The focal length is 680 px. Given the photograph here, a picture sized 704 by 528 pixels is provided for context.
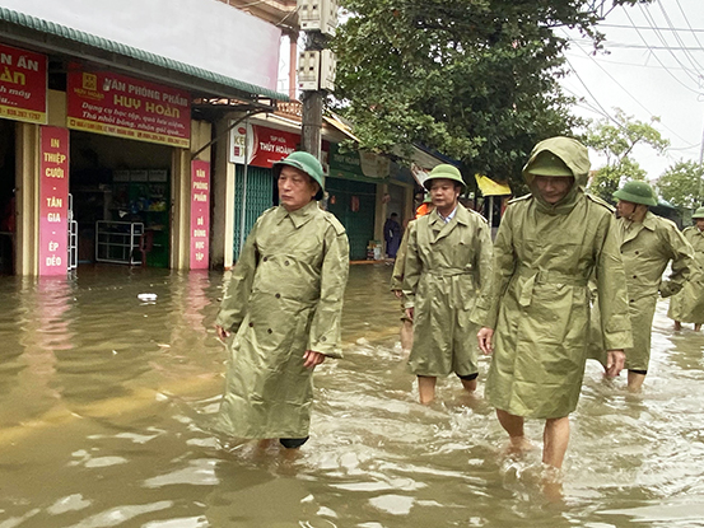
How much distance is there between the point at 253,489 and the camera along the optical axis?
3.24 metres

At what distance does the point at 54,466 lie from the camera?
3351mm

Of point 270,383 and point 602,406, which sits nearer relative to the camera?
point 270,383

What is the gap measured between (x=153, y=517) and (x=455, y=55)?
491 inches

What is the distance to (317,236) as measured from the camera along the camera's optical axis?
3539 millimetres

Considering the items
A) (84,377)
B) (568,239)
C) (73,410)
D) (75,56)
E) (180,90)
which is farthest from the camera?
(180,90)

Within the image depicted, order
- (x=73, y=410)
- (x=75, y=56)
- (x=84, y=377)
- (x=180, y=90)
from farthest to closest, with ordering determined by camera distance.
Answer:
(x=180, y=90) > (x=75, y=56) > (x=84, y=377) > (x=73, y=410)

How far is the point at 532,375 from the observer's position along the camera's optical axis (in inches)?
134

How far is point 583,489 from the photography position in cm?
354

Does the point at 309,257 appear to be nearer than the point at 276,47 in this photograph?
Yes

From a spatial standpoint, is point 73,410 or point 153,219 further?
point 153,219

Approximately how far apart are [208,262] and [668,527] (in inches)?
468

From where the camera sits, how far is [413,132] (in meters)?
13.6

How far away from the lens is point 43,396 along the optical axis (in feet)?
14.7

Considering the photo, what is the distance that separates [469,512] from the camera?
317cm

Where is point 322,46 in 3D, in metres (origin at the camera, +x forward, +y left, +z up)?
(7.98, 0.35, 2.59)

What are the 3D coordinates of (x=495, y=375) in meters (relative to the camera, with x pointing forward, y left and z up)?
(3.57, -0.75, -0.59)

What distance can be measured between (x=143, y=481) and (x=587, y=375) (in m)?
4.30

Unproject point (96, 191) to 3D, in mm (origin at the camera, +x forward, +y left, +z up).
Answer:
(14571, 5586, 1584)

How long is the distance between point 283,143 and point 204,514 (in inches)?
511

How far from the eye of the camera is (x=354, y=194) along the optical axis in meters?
19.0

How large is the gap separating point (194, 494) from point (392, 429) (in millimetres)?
1567

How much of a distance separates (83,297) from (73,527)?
6.75m
